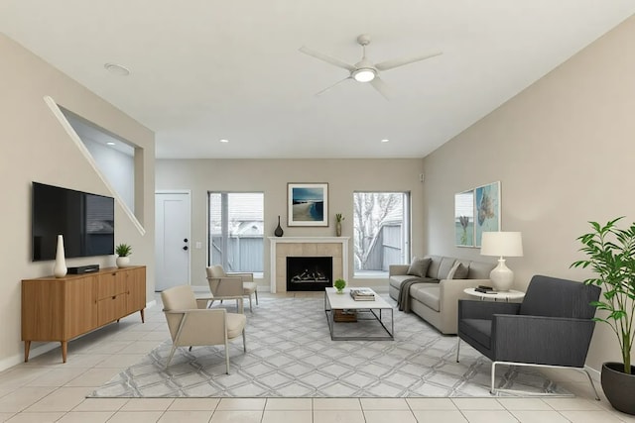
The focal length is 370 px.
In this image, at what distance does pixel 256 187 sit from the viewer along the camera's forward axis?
8117mm

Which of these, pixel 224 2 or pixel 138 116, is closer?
pixel 224 2

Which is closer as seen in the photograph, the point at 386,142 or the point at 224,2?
the point at 224,2

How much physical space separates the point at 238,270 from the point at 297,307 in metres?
2.57

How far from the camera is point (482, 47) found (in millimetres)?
3277

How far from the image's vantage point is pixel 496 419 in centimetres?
249

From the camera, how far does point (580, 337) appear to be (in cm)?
282

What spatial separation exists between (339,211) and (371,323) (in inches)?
136

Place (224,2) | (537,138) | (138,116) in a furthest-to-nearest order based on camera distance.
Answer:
(138,116)
(537,138)
(224,2)

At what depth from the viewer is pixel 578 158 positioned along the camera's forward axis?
133 inches

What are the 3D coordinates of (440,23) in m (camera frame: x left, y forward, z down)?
(-0.97, 2.92, -1.49)

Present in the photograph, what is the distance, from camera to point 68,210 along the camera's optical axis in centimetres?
403

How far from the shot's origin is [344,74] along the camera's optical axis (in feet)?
12.7

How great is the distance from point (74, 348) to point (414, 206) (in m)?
6.53

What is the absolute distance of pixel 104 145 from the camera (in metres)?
6.52

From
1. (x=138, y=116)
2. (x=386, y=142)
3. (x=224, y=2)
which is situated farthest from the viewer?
(x=386, y=142)

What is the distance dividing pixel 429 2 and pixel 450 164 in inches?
168

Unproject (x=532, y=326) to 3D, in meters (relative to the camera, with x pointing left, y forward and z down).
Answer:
(-1.66, 2.86, 0.89)

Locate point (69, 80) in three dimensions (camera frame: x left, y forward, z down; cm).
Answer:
(267, 400, -141)

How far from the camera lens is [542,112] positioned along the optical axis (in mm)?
3910

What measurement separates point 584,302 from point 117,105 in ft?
18.0

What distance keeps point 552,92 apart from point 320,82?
237 cm

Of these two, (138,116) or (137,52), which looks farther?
(138,116)
